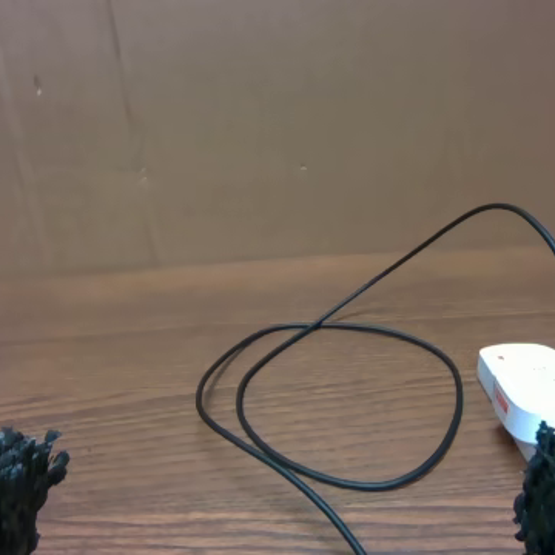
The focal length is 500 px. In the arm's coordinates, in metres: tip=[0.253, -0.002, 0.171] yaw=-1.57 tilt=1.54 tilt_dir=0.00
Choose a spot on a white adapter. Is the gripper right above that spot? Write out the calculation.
White adapter: at (535, 395)
Going straight down, the gripper lands: below the picture
Offset right in the picture ~ 0.136 m
Offset up in the picture ~ 0.164 m
Picture right, in the arm's axes = (cos(yaw), sin(yaw)) = (cos(-1.57), sin(-1.57)) = (0.001, -1.000)
Picture up, in the arm's axes = (-sin(yaw), cos(yaw)) = (1.000, 0.001)
Move = offset right * picture right + offset up * picture up = 0.136 * (0.001, -1.000) + 0.164 * (1.000, 0.001) = (0.164, -0.136) m
New position = tip + move = (0.253, -0.002) + (0.164, -0.136) = (0.417, -0.138) m
Length of the move = sqrt(0.164**2 + (-0.136)**2) = 0.213 m
Lined up (within 0.02 m)? 0.213 >= 0.02, so no
